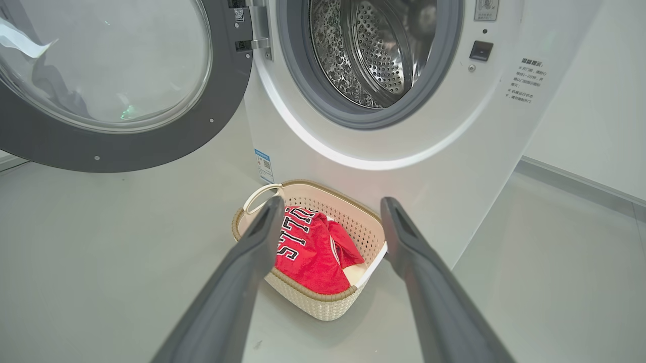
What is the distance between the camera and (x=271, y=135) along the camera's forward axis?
64.1 centimetres

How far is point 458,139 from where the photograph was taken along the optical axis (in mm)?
358

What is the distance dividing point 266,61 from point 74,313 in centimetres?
68.6

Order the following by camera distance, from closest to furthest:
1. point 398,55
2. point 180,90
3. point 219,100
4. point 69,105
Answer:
point 69,105 < point 180,90 < point 219,100 < point 398,55

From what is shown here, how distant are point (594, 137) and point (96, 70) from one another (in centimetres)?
122.4

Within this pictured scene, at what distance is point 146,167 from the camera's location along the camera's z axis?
0.478 meters

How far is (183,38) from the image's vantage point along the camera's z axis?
402mm

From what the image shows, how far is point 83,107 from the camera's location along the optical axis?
35.3 centimetres

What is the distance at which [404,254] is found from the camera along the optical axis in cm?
8.6

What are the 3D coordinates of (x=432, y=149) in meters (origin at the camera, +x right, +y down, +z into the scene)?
(0.180, -0.079, 0.401)

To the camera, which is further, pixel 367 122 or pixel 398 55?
pixel 398 55

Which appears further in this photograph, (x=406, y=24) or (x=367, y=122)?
(x=406, y=24)

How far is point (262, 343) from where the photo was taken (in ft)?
1.562

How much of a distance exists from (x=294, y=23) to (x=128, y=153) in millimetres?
401

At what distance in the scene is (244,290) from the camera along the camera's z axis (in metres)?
0.071

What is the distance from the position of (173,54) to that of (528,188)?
43.62 inches

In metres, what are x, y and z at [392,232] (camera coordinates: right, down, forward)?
(0.028, 0.014, 0.097)

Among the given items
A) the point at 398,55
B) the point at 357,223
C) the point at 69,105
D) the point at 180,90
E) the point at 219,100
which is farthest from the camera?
the point at 398,55

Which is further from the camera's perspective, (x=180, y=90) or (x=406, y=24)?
(x=406, y=24)

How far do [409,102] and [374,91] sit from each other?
36.2 centimetres

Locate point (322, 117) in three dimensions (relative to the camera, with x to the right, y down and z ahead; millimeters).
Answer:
(0, -174, 527)

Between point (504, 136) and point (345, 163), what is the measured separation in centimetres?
28.3

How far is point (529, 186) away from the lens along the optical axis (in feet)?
2.850
